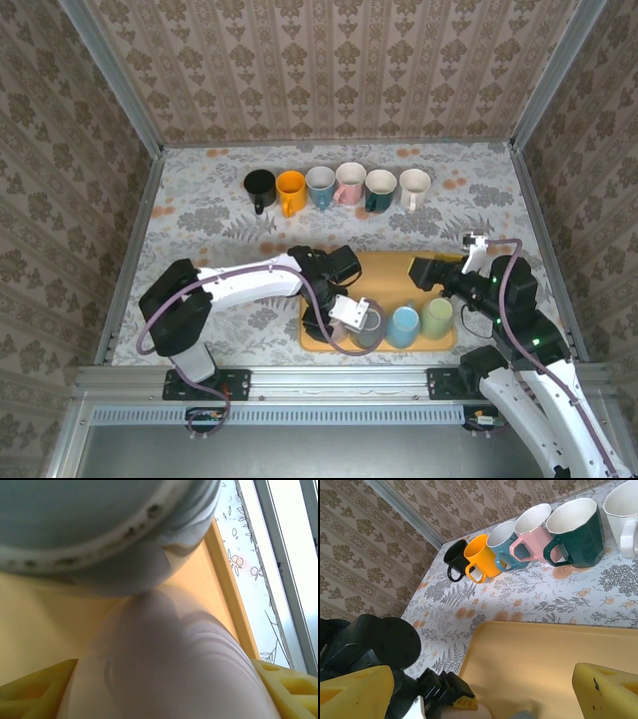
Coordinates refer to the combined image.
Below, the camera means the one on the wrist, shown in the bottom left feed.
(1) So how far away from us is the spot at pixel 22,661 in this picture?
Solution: Approx. 5.4in
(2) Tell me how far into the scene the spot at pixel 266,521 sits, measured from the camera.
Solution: Approx. 5.1in
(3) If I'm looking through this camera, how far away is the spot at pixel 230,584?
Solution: Approx. 5.1in
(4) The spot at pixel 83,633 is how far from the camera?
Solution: Approx. 5.3in
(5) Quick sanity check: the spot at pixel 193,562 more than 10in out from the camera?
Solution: No
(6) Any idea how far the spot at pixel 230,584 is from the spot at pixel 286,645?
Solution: Approx. 2.7in
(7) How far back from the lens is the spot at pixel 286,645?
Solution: Approx. 5.8in
